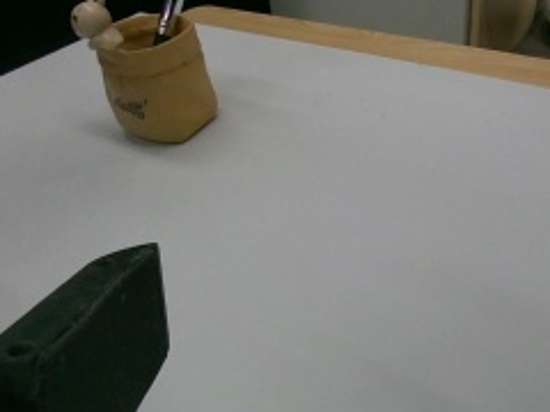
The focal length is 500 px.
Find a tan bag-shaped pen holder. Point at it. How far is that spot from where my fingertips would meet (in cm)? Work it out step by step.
Where the fingertips would meet: pixel (377, 262), depth ≈ 11.2 cm
Tan bag-shaped pen holder: pixel (161, 97), depth ≈ 36.2 cm
Ahead = object depth - fingertip depth = 36.2 - 11.2 = 25.0 cm
Right of the fingertips ≈ -13.7 cm
Down from the fingertips ≈ -10.6 cm
Straight-line distance = √(ahead² + right² + down²) = √(25.0² + (-13.7)² + (-10.6)²) = 30.4 cm
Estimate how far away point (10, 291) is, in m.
0.286
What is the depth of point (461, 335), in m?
0.235
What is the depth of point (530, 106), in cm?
37.7
